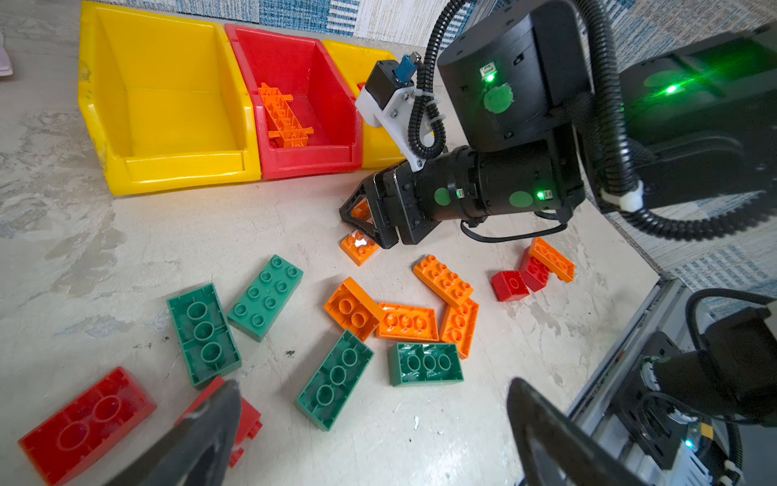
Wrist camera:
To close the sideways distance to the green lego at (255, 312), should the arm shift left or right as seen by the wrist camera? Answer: Left
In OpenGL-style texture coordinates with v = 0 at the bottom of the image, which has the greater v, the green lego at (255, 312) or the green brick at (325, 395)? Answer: The green lego
